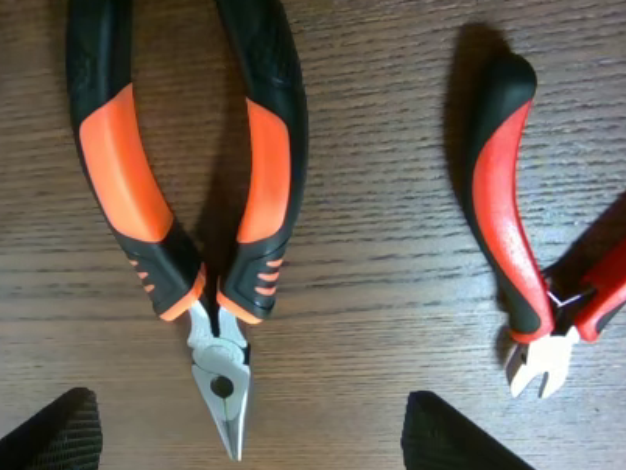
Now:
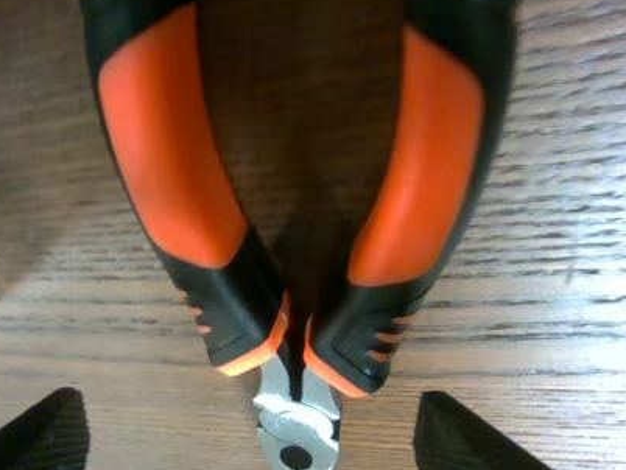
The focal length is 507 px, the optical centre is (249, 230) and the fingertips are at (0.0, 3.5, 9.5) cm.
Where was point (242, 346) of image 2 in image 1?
[175, 296]
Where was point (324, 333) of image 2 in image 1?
[228, 279]
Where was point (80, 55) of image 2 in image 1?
[52, 93]
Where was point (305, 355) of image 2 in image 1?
[218, 299]
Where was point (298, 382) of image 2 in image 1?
[216, 321]
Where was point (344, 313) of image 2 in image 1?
[238, 262]
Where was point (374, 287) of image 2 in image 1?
[253, 242]
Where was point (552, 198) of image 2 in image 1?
[340, 194]
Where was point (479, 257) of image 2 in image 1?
[304, 231]
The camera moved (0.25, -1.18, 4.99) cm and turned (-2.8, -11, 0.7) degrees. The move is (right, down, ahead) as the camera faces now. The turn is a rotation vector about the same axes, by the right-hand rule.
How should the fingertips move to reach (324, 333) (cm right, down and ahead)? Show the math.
Same point in image 1: (228, 279)
Lens distortion: small
Without the rotation = (228, 279) rotated by (2.8, 11, -0.7) degrees = (326, 254)
Shift in y = 254 - 333 = -79 px
Pixels from centre = 254 - 230 = 24 px
Depth = (focal length · move down - pixels from centre · move ahead) / shift = (507 · (-1.18) - 24 · 4.99) / (-79) = (-598.26 - 119.76) / (-79) = -718.02 / (-79) = 9.1 cm
Right of the camera = (x - centre x) · depth / focal length = (324 - 249) · 9.1 / 507 = 1.3 cm
Down from the camera = (y - centre y) · depth / focal length = (333 - 230) · 9.1 / 507 = 1.8 cm
From the fingertips = (right, down, depth) - fingertips = (1.3, 1.8, 9.1) - (0.0, 3.5, 9.5) = (1.3, -1.7, -0.4) cm
Between the fingers? maybe
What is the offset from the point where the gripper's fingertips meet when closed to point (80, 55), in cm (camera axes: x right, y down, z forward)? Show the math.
Same point in image 1: (52, 93)
Lens distortion: small
Without the rotation = (52, 93) rotated by (2.8, 11, -0.7) degrees = (154, 76)
Shift in x = 154 - 80 = 74 px
Pixels from centre = 154 - 249 = -95 px
Depth = (focal length · move right - pixels from centre · move ahead) / shift = (507 · 0.25 - (-95) · 4.99) / 74 = (126.75 - (-474.05)) / 74 = 600.8 / 74 = 8.1 cm
Right of the camera = (x - centre x) · depth / focal length = (80 - 249) · 8.1 / 507 = -2.7 cm
Down from the camera = (y - centre y) · depth / focal length = (55 - 230) · 8.1 / 507 = -2.8 cm
From the fingertips = (right, down, depth) - fingertips = (-2.7, -2.8, 8.1) - (0.0, 3.5, 9.5) = (-2.7, -6.3, -1.4) cm
Between the fingers? no
